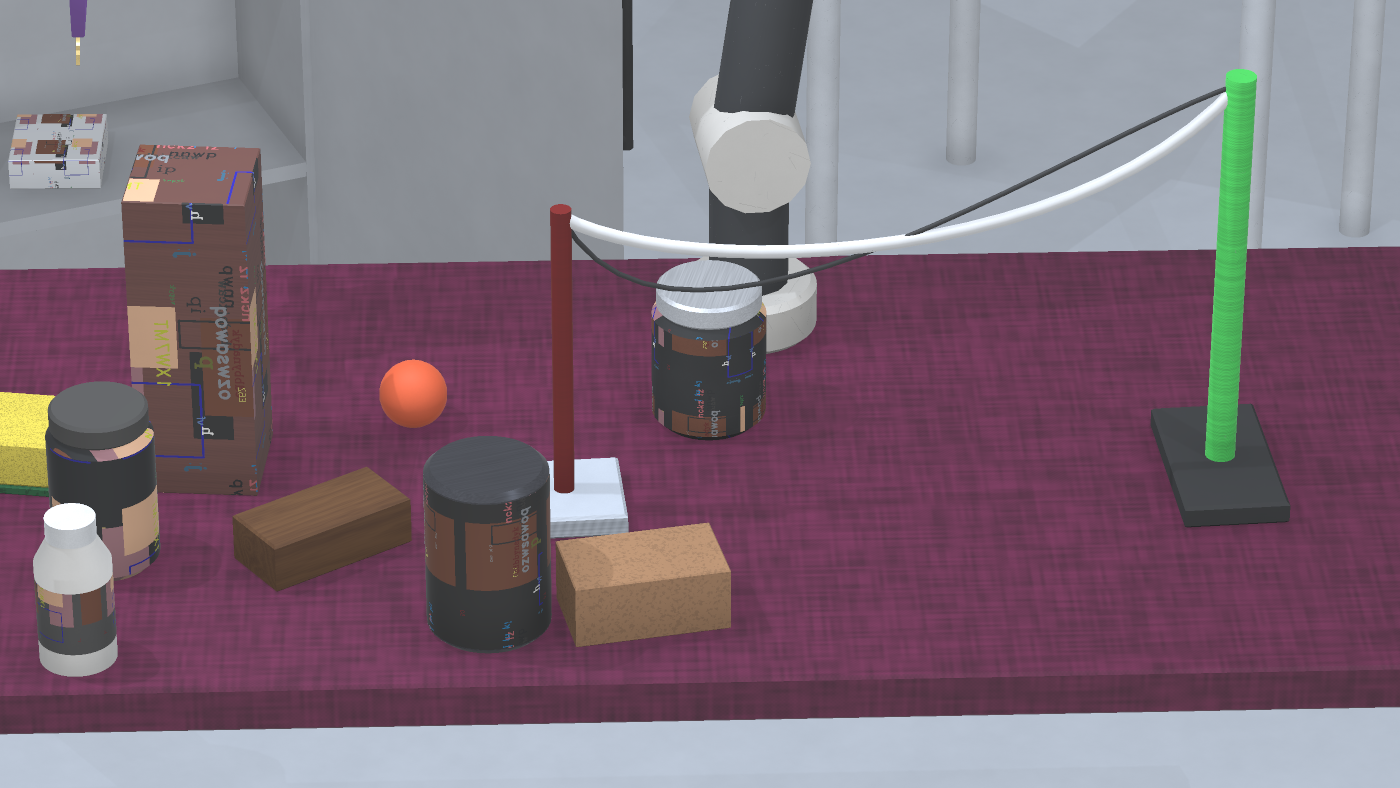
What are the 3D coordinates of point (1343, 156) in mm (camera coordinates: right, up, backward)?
(602, 222, -5204)

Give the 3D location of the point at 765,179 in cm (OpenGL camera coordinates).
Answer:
(4.1, 13.6, -352.1)

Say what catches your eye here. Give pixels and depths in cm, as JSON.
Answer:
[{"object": "box", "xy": [643, 584], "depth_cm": 327.0}, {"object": "bottle", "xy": [74, 594], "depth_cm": 322.5}]

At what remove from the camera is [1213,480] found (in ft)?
11.214

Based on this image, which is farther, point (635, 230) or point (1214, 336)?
point (635, 230)

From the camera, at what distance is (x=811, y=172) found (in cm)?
479.4

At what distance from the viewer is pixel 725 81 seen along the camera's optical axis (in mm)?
3511

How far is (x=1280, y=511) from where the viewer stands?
3398 mm

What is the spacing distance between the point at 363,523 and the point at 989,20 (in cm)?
219.8

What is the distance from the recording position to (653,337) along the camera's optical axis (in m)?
3.474

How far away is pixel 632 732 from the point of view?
4368mm

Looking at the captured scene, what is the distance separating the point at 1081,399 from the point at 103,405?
637 millimetres

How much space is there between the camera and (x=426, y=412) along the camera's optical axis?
347.9 cm

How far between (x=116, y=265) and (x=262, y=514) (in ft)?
5.112

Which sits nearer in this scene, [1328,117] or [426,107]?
[426,107]

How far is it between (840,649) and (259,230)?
1.469 feet

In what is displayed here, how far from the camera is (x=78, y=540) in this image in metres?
3.217
